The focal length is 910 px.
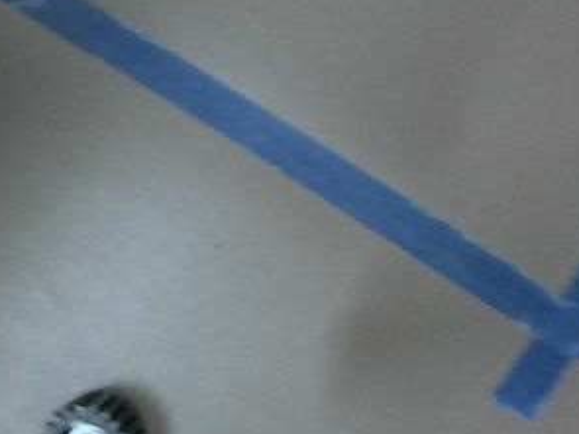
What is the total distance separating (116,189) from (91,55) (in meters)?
0.03

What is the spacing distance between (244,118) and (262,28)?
0.067 ft

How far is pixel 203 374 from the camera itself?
209mm

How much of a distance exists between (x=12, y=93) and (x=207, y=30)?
48mm

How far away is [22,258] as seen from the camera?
0.21 meters

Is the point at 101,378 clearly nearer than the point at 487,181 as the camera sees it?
No

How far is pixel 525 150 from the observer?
0.19m

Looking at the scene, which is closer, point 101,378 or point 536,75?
point 536,75

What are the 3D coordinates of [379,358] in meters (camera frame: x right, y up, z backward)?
(0.020, -0.031, -0.202)

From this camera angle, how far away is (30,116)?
0.21 metres

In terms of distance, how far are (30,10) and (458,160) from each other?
10.3 centimetres

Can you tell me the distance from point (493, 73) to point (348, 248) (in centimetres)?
4.9

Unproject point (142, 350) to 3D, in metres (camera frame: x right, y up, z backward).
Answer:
(-0.033, -0.030, -0.211)

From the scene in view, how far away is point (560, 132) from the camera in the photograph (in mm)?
190

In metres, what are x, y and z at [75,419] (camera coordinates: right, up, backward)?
(-0.048, -0.045, -0.211)

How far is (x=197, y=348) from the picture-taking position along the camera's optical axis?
0.686ft

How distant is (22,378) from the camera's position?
217mm

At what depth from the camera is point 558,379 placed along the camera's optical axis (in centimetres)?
19.6

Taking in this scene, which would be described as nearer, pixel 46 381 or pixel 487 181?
pixel 487 181

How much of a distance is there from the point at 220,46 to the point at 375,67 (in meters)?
0.04

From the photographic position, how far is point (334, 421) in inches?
8.09
